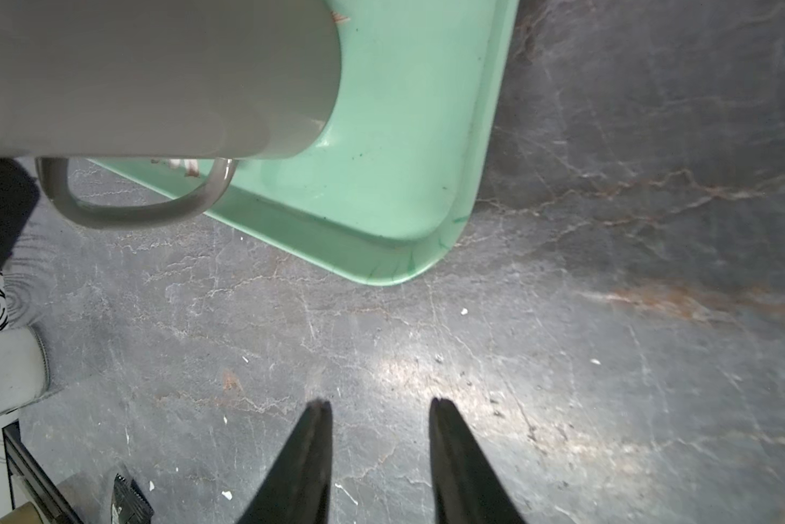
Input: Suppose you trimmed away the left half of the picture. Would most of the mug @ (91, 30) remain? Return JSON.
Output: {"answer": "no"}
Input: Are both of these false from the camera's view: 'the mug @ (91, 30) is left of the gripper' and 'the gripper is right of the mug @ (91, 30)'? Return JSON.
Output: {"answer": "no"}
